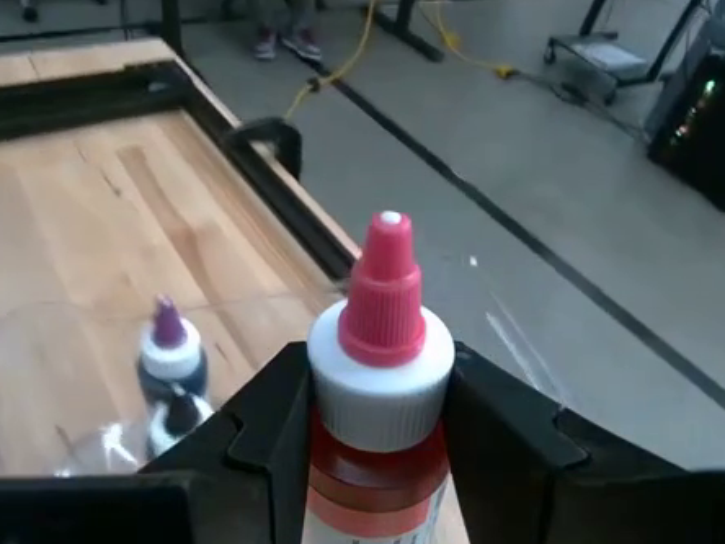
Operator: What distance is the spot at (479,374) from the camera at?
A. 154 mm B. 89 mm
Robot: B
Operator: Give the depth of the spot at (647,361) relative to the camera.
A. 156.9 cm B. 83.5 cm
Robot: A
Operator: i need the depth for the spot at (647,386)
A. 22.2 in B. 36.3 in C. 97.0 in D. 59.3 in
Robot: D
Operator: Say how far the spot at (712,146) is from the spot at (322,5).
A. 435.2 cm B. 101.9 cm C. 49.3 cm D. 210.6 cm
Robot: D
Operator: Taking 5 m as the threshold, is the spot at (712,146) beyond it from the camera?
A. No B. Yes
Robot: A
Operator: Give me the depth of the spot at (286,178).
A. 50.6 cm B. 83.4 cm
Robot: A
